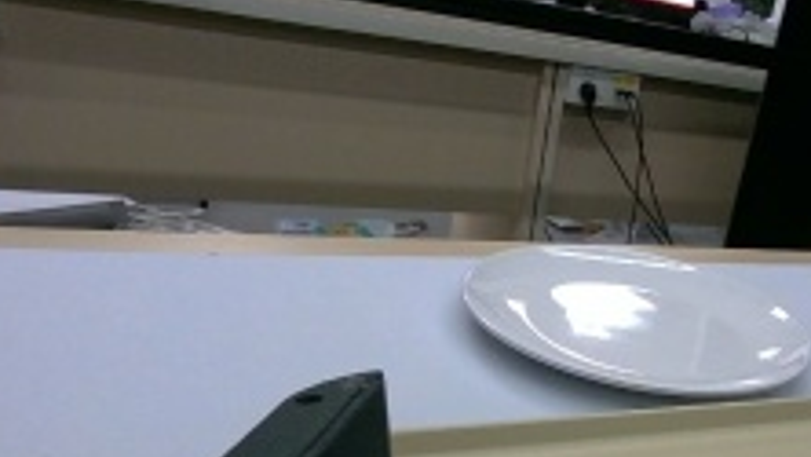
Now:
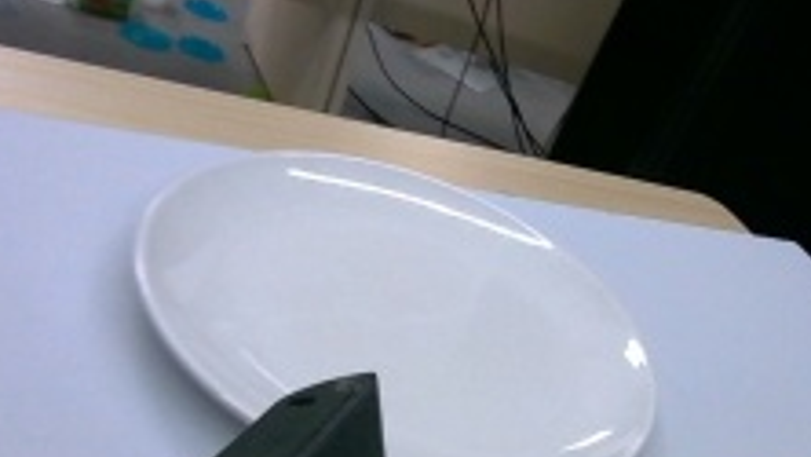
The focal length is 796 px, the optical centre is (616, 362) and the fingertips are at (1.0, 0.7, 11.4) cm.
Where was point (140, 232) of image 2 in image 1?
[464, 284]
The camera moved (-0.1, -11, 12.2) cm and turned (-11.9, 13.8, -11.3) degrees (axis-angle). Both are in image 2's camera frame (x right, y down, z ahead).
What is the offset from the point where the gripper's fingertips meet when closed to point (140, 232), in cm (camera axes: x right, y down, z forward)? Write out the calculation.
Match in image 1: (464, 284)
Lens distortion: small
Corrected for the turn = (464, 284) rotated by (11.9, -13.8, 11.3) degrees = (278, 45)
Shift in y = 45 - 232 = -187 px
Pixels from centre = 45 - 362 = -317 px
Depth = (focal length · move down - pixels from centre · move ahead) / shift = (796 · (-11) - (-317) · 12.2) / (-187) = (-8756 - (-3867.4)) / (-187) = -4888.6 / (-187) = 26.1 cm
Right of the camera ≈ -15.8 cm
Down from the camera ≈ -4.3 cm
From the fingertips = (right, down, depth) - fingertips = (-15.8, -4.3, 26.1) - (1.0, 0.7, 11.4) = (-16.8, -5.0, 14.7) cm
Between the fingers? no
